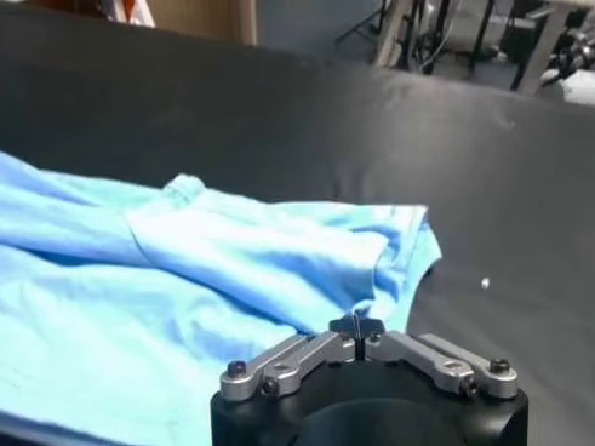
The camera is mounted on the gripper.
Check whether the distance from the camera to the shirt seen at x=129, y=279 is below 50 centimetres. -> yes
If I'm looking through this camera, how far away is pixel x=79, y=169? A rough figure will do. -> 35 centimetres
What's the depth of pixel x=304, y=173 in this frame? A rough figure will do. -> 36 centimetres
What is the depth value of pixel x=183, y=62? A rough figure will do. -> 53 centimetres
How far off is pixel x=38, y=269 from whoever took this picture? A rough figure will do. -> 25 centimetres
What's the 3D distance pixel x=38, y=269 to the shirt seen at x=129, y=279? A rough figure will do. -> 6 centimetres
